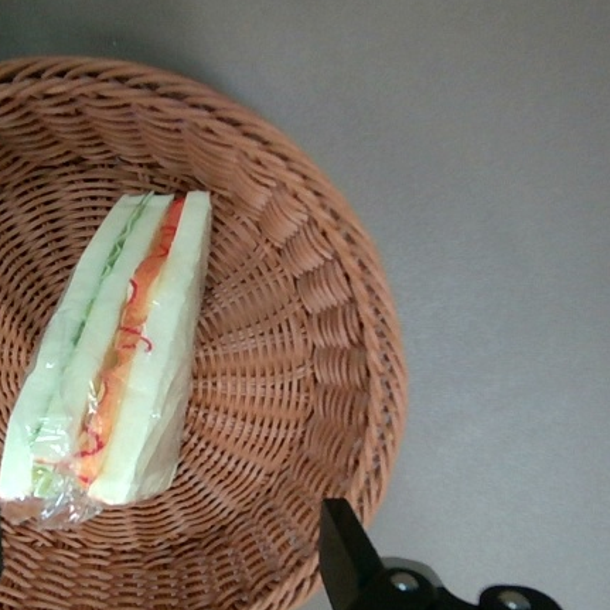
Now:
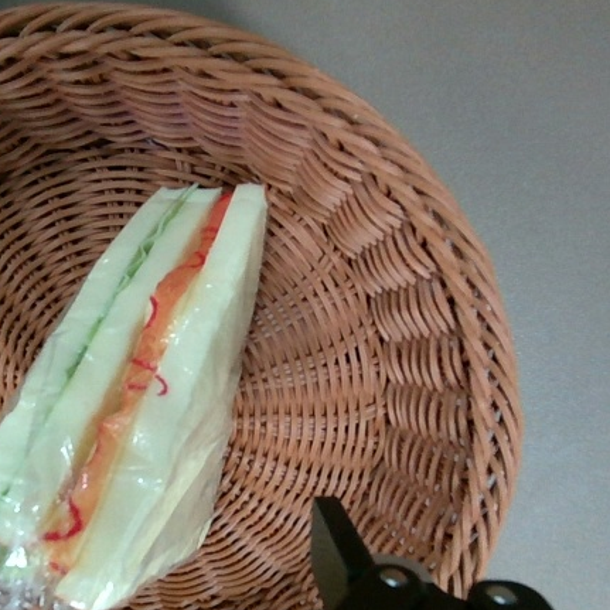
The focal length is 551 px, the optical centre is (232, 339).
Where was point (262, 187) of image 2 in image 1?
[207, 193]
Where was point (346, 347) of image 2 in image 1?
[278, 319]
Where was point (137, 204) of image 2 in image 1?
[108, 208]
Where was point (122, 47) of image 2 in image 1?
[92, 89]
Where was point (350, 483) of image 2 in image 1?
[287, 431]
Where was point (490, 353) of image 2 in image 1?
[379, 315]
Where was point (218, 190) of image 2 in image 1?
[171, 196]
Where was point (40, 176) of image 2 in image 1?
[29, 187]
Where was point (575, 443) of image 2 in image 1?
[467, 394]
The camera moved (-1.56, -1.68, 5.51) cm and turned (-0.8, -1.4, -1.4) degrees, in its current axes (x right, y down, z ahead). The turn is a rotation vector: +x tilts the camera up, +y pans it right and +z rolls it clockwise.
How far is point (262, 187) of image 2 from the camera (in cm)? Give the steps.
Match in image 1: (207, 193)
Lens distortion: small
With the camera's turn undone = (207, 193) rotated by (0.8, 1.4, 1.4) degrees = (224, 184)
Parallax in x = 224 - 262 = -38 px
Pixels from centre = 224 - 232 = -8 px
Depth = (focal length * move right - pixels from centre * move ahead) / parallax = (551 * (-1.56) - (-8) * 5.51) / (-38) = (-859.56 - (-44.08)) / (-38) = -815.48 / (-38) = 21.5 cm
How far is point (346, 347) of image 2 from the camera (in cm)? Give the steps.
Match in image 1: (278, 319)
Lens distortion: small
With the camera's turn undone = (278, 319) rotated by (0.8, 1.4, 1.4) degrees = (292, 313)
Parallax in x = 292 - 346 = -54 px
Pixels from centre = 292 - 232 = 60 px
Depth = (focal length * move right - pixels from centre * move ahead) / parallax = (551 * (-1.56) - 60 * 5.51) / (-54) = (-859.56 - 330.6) / (-54) = -1190.16 / (-54) = 22.0 cm
